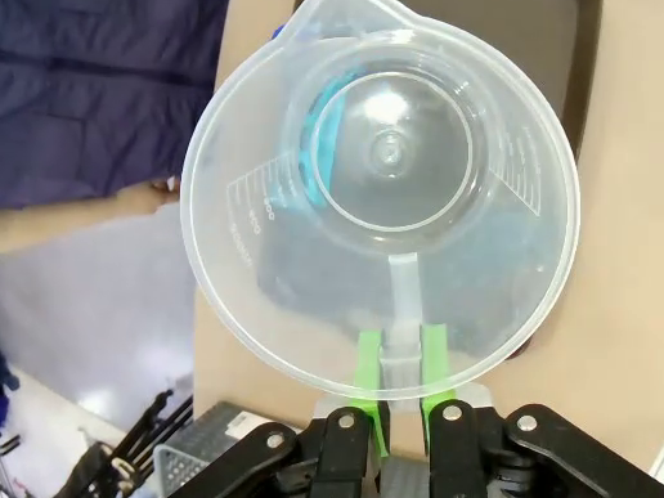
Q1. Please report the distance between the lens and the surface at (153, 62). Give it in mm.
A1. 478 millimeters

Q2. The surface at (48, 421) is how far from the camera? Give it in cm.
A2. 223.9 centimeters

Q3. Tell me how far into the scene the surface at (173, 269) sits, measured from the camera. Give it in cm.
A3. 168.2 centimeters

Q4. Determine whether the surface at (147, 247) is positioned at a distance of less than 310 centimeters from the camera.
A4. Yes

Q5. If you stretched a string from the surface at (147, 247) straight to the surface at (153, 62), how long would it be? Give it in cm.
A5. 133.6 centimeters

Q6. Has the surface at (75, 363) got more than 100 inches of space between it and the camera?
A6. No

